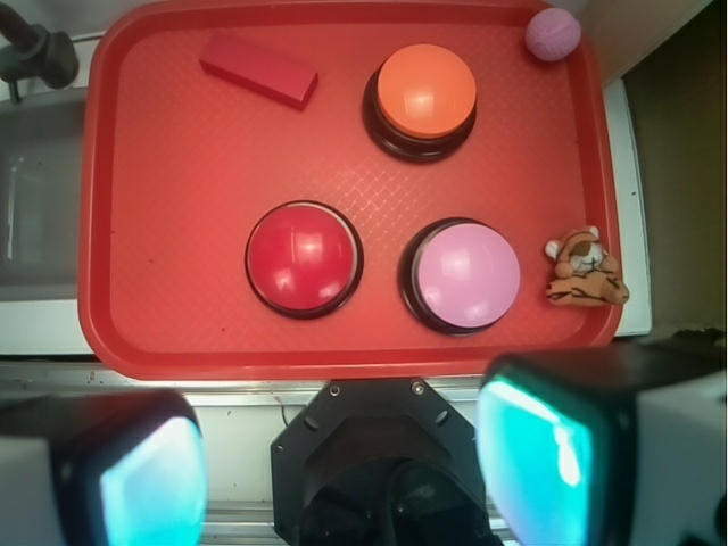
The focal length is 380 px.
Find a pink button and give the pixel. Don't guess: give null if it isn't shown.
(466, 273)
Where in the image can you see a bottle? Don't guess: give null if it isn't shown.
null
